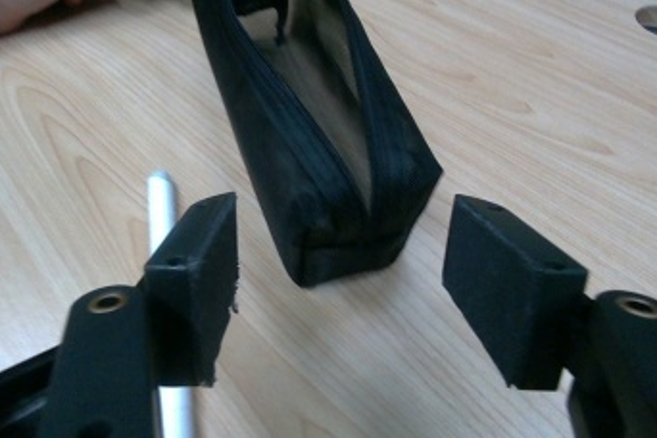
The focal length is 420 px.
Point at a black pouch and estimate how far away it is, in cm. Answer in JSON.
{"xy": [344, 171], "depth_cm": 14.4}
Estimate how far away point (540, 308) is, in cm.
7.1
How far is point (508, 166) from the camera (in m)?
0.233
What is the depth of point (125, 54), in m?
0.299
